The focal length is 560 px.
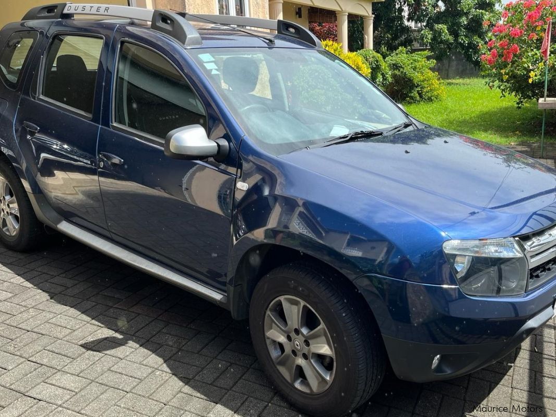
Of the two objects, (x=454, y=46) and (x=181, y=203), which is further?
(x=454, y=46)

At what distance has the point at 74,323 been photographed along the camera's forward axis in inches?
147

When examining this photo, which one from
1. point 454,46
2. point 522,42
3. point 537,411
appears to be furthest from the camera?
point 454,46

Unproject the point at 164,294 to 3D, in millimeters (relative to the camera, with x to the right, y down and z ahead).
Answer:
(-850, 646, 4175)

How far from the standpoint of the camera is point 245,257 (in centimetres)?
292

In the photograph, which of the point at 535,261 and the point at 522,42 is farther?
the point at 522,42

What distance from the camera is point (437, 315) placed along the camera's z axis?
2.33m

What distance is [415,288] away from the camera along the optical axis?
233 centimetres

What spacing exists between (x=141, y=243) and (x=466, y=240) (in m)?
2.06

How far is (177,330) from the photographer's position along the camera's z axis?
145 inches

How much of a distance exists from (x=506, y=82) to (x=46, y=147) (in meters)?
8.94

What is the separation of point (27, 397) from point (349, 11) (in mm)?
17527

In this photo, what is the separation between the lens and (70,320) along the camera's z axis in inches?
148

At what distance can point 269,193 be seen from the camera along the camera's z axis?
2764mm

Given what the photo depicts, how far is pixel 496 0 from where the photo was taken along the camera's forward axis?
2438cm

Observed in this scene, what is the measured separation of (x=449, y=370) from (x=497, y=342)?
24 cm

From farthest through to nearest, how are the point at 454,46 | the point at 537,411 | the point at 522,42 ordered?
the point at 454,46 → the point at 522,42 → the point at 537,411

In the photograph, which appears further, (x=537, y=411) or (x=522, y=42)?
(x=522, y=42)

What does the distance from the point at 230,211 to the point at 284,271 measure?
47 cm

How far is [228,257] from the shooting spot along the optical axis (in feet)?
9.85

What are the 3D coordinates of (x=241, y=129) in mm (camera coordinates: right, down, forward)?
(-195, -424, 2973)

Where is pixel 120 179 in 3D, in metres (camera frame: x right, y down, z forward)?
(-0.98, -0.18, 3.47)

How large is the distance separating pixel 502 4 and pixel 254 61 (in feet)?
79.6
